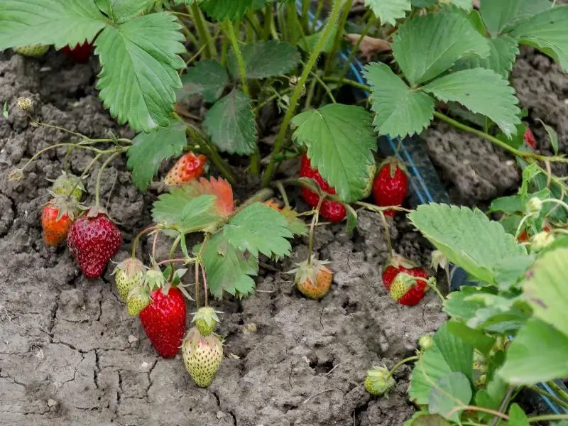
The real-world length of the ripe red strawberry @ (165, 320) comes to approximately 4 centimetres.
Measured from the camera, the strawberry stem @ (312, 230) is 66 centimetres away.
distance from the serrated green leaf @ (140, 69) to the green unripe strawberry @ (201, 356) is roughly 16 centimetres
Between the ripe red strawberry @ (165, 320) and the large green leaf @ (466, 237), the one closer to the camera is the large green leaf.
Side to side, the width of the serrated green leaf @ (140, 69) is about 4 centimetres.
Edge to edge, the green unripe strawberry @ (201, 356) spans 2 centimetres.
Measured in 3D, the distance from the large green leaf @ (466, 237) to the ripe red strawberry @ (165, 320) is 18 centimetres.
